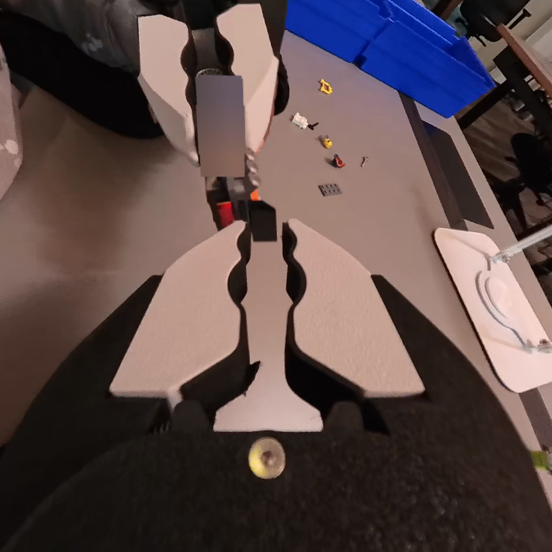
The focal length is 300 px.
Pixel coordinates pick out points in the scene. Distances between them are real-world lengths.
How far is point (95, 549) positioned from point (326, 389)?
46mm

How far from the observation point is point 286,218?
33.0 cm

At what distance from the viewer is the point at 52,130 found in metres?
0.242

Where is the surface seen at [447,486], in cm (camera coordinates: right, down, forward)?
(2.6, 3.1, 5.1)

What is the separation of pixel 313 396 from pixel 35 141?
29.4 centimetres

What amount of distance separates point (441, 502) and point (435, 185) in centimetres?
57.6

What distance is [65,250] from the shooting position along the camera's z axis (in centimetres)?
21.6

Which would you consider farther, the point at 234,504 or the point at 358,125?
the point at 358,125

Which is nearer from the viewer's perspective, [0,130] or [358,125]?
[0,130]

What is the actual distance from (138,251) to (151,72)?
0.138 meters

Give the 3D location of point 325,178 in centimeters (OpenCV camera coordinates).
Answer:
(6.5, -13.2, 39.1)

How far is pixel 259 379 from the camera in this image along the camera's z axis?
0.250 m

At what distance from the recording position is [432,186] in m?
0.518

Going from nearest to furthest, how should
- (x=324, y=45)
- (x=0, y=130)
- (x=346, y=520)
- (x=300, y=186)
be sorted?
(x=346, y=520)
(x=0, y=130)
(x=300, y=186)
(x=324, y=45)

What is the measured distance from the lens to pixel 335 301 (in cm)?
8.7

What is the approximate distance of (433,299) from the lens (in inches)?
15.46

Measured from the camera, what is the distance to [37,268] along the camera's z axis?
20.4cm
